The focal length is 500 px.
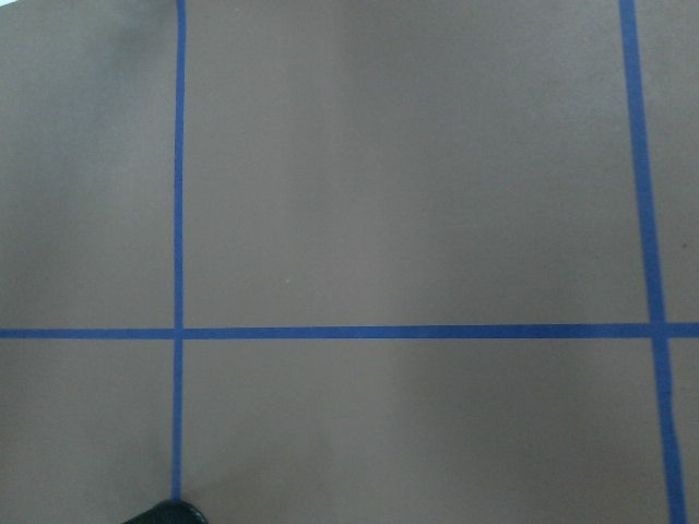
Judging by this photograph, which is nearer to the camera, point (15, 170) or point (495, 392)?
point (495, 392)

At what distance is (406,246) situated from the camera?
0.406 meters

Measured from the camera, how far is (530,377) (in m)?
0.363

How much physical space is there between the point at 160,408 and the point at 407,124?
0.342m

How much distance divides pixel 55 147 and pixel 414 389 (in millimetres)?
470

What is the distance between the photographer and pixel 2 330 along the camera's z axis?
0.556 metres

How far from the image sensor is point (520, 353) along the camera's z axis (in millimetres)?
367

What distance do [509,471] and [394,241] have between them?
19.0 centimetres

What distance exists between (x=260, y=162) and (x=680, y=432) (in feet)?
1.263

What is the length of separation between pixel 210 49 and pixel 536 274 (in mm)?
374

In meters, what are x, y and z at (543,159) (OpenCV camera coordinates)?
(0.145, -0.075, 0.377)

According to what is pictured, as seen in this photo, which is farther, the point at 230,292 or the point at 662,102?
the point at 230,292

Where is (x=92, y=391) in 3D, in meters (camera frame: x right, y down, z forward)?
(-0.256, 0.131, 0.501)

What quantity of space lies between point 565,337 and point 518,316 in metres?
0.035

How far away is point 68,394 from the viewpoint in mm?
512

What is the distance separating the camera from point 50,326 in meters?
0.531

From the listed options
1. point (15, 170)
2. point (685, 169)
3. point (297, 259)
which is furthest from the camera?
point (15, 170)

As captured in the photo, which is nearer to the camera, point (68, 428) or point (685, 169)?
point (685, 169)

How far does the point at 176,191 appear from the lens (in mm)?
492

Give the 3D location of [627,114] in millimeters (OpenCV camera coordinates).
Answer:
(199, -105, 360)

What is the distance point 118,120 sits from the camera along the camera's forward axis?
52.9 centimetres

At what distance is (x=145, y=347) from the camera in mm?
484

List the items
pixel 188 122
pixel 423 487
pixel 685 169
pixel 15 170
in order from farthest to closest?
1. pixel 15 170
2. pixel 188 122
3. pixel 423 487
4. pixel 685 169
